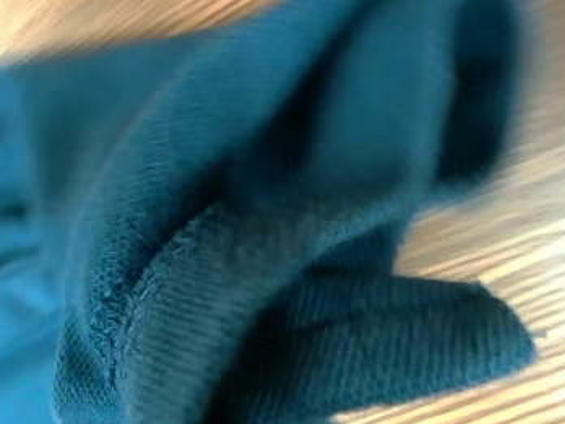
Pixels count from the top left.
Of the spot at 10,419 and the spot at 114,78, nearest the camera position is the spot at 114,78.
Looking at the spot at 458,216 and the spot at 171,389, what sits nearer the lens is the spot at 171,389.
Relative to the camera, the spot at 124,44 sits at a depth of 20.4 centimetres.
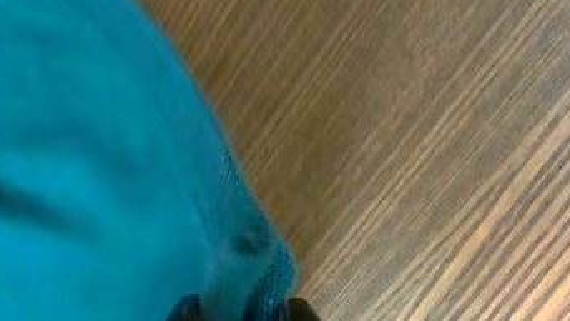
Of the spot at 143,315 and the spot at 348,47, nearest the camera position is the spot at 348,47.
Relative to the camera, the spot at 476,5 sits at a depth of 19.0 centimetres.
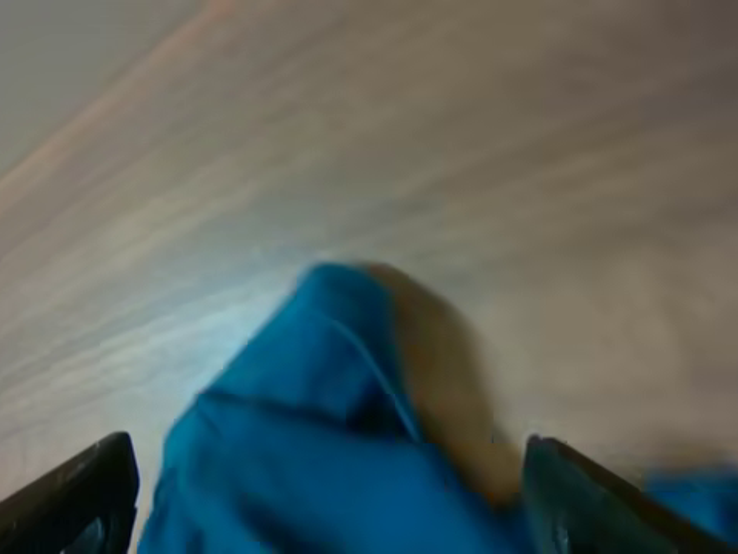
Of the spot at 700,174 and the spot at 480,177, nearest the camera position is the spot at 700,174.
Relative to the camera, the spot at 654,213 sits at a depth of 19.7 centimetres.
